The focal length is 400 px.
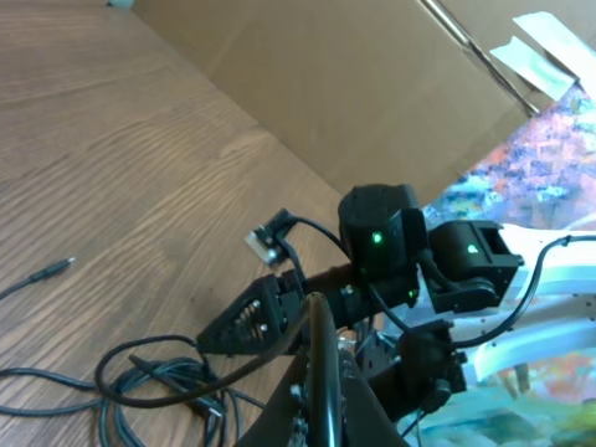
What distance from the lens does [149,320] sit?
1.448 ft

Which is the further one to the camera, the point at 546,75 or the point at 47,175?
the point at 546,75

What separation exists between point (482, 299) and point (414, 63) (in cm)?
64.6

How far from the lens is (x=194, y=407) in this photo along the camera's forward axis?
0.408 meters

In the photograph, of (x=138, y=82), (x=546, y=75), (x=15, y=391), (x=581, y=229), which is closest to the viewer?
(x=15, y=391)

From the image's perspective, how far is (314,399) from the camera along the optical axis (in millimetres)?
68

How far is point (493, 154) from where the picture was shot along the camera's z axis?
90.9cm

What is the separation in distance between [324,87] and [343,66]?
6.1cm

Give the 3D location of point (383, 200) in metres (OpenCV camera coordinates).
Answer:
(0.072, -0.019, 0.337)

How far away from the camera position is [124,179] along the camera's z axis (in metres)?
0.558

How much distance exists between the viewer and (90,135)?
569 millimetres

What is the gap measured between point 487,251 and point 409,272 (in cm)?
7.4

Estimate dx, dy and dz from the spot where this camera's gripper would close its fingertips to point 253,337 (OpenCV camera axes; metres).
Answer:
(-0.043, 0.062, 0.248)

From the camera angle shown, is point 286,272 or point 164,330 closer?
point 286,272

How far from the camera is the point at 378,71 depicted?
865 millimetres

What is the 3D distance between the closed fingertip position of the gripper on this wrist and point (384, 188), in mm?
273

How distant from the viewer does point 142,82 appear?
29.50 inches

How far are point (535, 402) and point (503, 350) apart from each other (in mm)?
1033

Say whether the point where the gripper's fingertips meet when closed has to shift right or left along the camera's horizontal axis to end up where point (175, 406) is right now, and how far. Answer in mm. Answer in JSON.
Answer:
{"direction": "left", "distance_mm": 124}

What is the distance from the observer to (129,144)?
61.1 centimetres

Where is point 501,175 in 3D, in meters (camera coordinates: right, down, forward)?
(0.486, -0.114, 0.928)

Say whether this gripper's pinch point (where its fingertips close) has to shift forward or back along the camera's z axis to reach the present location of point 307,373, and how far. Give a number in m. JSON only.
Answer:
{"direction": "back", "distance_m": 0.018}

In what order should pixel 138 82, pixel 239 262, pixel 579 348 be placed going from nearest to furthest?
pixel 579 348, pixel 239 262, pixel 138 82

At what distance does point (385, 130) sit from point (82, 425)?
31.04 inches

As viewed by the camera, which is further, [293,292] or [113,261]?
[113,261]

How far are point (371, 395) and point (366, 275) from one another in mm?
295

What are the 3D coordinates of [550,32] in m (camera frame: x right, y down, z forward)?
(0.504, -0.381, 0.762)
